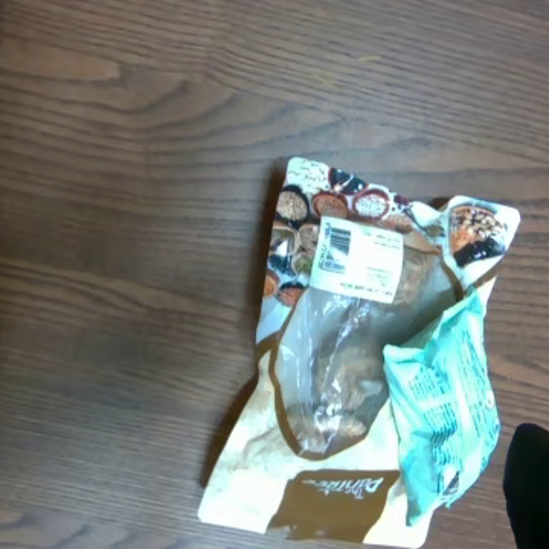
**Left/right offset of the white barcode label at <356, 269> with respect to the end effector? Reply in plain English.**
Around 2.6in to the right.

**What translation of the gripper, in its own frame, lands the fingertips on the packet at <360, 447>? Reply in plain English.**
It's 2.9in to the right, 5.8in down and 5.8in forward.

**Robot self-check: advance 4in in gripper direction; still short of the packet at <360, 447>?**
Yes.

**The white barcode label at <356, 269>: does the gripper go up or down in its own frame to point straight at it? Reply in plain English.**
Move down.

